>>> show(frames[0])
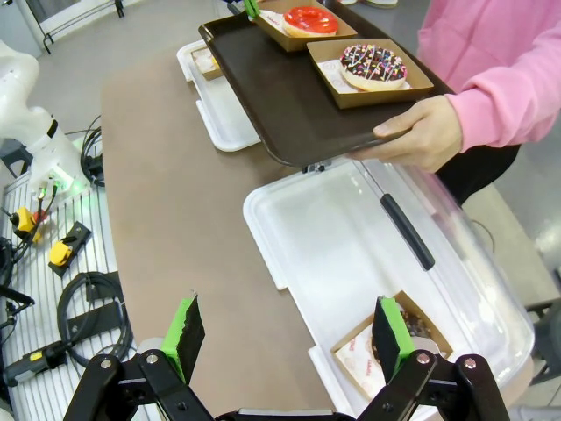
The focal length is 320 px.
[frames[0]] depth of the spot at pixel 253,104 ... 395 millimeters
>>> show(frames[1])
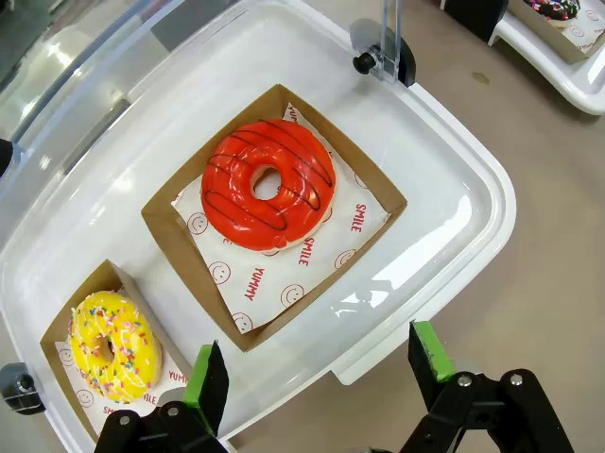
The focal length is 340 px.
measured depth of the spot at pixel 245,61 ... 280 millimeters
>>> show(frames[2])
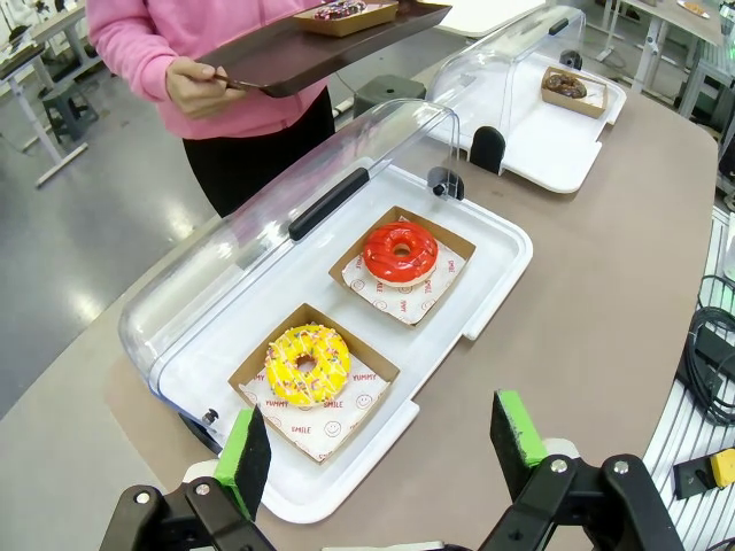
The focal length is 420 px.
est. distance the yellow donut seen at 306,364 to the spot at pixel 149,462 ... 231 millimeters
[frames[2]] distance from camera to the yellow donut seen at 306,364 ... 445 millimeters
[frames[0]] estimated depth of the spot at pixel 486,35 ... 408 millimeters
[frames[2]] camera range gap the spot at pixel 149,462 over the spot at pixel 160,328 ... 113 millimeters
